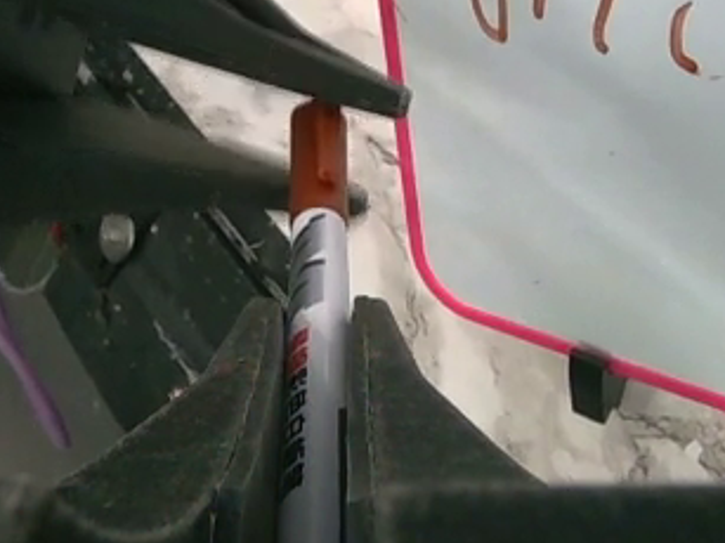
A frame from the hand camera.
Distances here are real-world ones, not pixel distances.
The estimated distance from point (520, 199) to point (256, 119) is 201mm.
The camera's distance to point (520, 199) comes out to 310mm.
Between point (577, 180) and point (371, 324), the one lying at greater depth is point (577, 180).
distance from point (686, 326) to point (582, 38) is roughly 96mm
